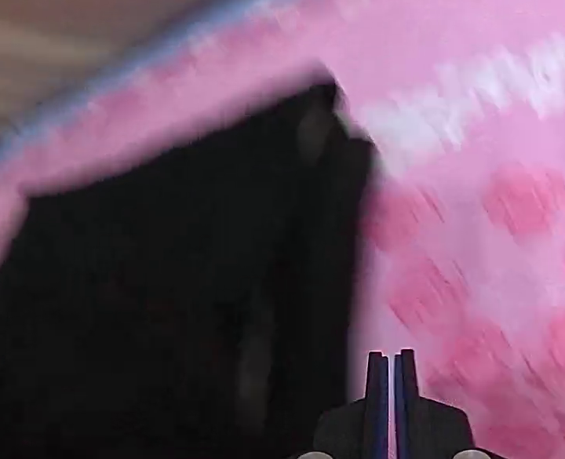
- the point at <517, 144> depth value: 8.1 inches
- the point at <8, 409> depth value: 9.1 inches
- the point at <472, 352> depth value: 6.1 inches
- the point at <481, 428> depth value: 5.4 inches
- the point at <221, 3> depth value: 24.6 inches
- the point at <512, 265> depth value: 6.6 inches
